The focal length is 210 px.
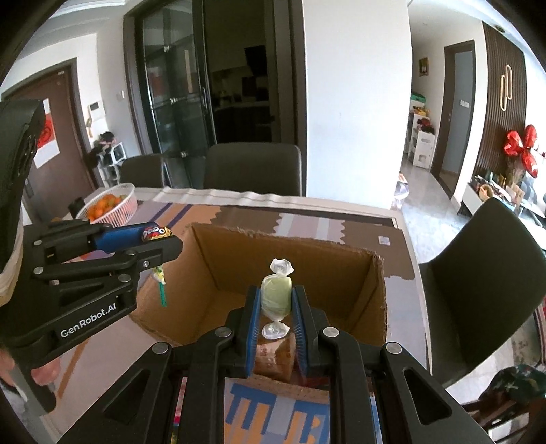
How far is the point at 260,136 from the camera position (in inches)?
122.44

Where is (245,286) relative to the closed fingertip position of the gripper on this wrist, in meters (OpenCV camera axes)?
(-0.048, 0.041, 0.183)

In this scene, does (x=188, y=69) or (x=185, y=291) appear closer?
(x=185, y=291)

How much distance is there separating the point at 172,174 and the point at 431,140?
350.4 centimetres

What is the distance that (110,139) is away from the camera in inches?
57.93

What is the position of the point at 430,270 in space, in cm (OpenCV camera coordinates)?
(55.9, 12.8, 60.8)

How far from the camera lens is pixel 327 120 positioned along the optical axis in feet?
3.484

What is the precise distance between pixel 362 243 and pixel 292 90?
112.7 centimetres

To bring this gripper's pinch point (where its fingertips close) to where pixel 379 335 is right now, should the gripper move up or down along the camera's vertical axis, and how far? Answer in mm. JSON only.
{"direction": "down", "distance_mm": 46}

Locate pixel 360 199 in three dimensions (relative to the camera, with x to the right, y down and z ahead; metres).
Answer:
(0.571, -0.238, 1.327)

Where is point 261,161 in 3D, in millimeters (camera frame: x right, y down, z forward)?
(-49, -251, 685)

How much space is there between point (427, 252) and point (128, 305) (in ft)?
5.881

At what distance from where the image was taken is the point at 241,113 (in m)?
2.942

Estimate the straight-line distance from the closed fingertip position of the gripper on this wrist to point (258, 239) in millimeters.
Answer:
115

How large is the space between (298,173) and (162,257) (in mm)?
600

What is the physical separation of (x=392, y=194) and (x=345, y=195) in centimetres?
32.6

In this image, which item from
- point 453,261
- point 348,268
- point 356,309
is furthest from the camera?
point 453,261

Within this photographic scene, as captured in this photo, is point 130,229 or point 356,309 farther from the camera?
point 356,309

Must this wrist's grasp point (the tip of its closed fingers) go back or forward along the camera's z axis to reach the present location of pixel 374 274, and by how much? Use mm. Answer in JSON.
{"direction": "forward", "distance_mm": 70}

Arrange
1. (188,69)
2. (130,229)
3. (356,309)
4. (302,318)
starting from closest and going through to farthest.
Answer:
(302,318) → (130,229) → (356,309) → (188,69)

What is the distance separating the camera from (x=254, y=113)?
114.09 inches

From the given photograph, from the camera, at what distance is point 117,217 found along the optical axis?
1.658 feet

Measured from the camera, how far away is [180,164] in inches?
68.62

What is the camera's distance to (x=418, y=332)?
260mm

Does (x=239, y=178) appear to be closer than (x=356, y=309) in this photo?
No

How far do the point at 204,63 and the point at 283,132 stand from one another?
31.97 inches

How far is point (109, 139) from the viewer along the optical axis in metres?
1.466
